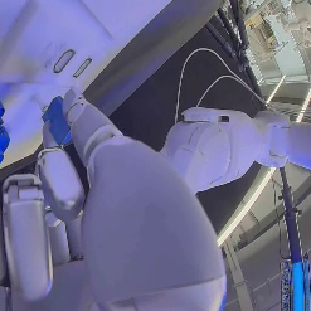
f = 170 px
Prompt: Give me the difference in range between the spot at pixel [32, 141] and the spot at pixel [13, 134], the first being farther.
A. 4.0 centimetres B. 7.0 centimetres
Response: B

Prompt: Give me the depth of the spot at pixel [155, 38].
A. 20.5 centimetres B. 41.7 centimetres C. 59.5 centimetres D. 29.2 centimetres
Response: D

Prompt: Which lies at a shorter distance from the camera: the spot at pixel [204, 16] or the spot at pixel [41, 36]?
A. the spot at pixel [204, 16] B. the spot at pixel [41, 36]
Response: B

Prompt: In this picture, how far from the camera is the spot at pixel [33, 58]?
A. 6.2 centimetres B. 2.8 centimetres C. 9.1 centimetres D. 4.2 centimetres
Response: C

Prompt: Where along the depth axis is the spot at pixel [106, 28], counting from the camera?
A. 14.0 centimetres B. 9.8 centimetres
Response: A

